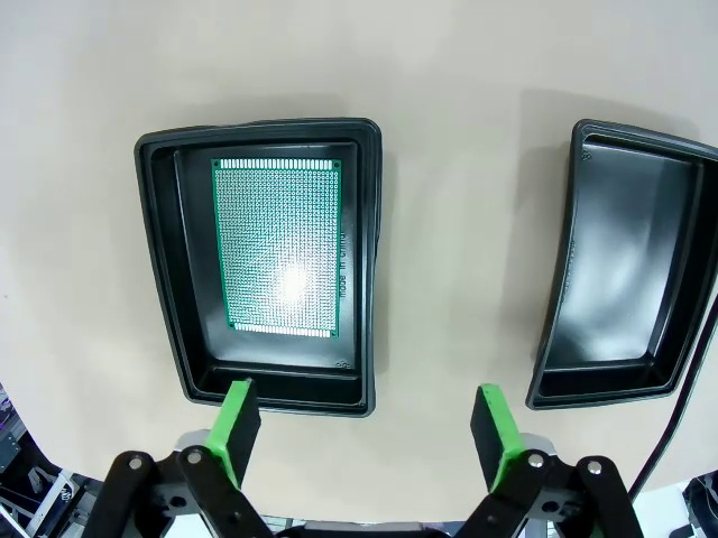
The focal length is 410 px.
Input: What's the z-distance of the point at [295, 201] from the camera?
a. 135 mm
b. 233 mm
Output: b
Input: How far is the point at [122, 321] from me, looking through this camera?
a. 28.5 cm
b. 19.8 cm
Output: a
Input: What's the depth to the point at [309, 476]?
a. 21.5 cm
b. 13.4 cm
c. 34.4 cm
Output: c
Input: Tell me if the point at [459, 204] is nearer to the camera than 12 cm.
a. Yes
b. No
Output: b
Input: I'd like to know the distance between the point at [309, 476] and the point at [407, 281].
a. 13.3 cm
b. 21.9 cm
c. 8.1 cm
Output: b
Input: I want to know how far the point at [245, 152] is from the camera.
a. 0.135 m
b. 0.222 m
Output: b
